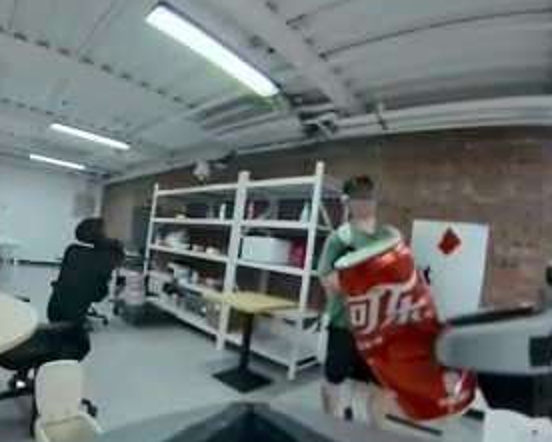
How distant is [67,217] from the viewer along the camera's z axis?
18.341ft

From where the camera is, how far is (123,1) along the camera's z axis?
179.7 cm

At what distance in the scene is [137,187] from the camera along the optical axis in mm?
5896

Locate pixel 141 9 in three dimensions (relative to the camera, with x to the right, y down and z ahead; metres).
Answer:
(-0.963, -1.635, 1.919)

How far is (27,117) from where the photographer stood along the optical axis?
349.9cm

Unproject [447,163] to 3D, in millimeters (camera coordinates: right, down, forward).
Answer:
(1516, -532, 2538)

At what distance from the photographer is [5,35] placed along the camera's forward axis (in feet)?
6.188

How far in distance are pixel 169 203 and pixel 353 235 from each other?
3.804 meters

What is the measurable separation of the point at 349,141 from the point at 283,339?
2.230 meters

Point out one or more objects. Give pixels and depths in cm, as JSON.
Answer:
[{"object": "can", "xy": [403, 331], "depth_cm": 17.9}]

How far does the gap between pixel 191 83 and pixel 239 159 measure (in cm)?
132.1

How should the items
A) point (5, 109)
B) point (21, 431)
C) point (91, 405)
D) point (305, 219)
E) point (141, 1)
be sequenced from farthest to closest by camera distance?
point (5, 109), point (305, 219), point (141, 1), point (91, 405), point (21, 431)

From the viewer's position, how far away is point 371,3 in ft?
5.851

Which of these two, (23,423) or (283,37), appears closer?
(23,423)

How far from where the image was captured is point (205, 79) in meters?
2.950

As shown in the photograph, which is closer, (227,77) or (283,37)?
(283,37)

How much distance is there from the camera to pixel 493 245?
2.205 m

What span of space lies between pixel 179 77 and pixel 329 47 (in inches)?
61.06
